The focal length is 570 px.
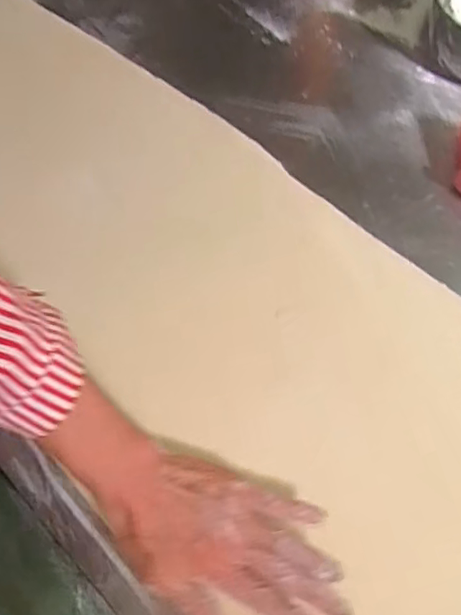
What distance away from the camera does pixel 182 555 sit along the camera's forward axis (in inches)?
15.63

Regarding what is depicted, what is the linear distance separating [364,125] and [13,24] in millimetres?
450

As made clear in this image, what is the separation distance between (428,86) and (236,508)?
1.585ft

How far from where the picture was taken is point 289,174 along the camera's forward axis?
1.852 feet

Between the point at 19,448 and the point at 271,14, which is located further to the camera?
the point at 271,14

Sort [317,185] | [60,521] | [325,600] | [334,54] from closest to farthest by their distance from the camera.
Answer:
1. [325,600]
2. [60,521]
3. [317,185]
4. [334,54]

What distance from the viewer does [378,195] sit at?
1.820ft

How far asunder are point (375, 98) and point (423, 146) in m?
0.083

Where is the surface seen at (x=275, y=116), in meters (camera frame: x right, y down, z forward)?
(0.051, -0.214, 0.619)

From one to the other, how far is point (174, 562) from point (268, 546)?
6.5 cm

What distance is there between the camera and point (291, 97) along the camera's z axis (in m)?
0.622

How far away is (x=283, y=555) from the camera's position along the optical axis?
1.312 ft

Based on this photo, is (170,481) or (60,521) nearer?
(170,481)

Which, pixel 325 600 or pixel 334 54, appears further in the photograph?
pixel 334 54

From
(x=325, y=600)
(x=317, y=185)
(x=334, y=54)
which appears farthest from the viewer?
(x=334, y=54)

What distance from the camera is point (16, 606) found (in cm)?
33.4

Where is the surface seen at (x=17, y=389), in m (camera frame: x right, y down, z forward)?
(-0.125, 0.047, 0.344)

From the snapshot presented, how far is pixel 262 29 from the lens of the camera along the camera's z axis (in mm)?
680

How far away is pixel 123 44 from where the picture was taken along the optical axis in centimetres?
70.8

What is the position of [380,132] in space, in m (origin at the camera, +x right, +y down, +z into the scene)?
(0.160, -0.187, 0.589)

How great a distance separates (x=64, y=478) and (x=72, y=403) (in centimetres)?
13.9

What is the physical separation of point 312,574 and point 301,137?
415 mm

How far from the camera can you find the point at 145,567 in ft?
1.312
